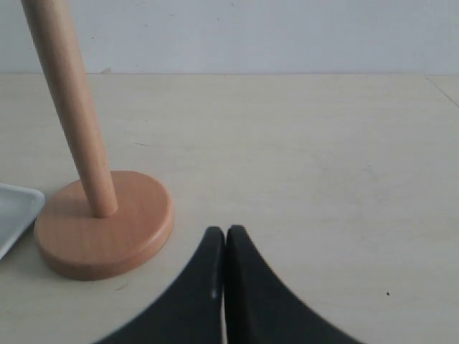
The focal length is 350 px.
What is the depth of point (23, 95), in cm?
59.3
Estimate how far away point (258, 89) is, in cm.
61.2
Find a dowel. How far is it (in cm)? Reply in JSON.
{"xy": [48, 17], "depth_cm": 22.8}
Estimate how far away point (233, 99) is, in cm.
58.0
